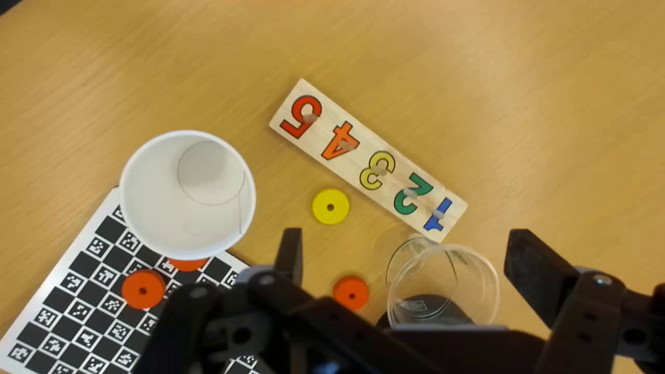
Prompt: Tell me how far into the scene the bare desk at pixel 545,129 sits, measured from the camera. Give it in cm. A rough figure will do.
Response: The bare desk at pixel 545,129 sits about 41 cm away.

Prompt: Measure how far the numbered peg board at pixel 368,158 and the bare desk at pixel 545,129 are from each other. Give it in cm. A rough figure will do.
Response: Straight line: 20 cm.

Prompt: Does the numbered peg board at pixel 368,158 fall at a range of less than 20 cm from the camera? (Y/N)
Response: N

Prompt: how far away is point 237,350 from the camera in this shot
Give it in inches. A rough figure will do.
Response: The depth is 4 in.

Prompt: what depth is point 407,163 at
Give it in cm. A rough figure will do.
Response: Approximately 38 cm.

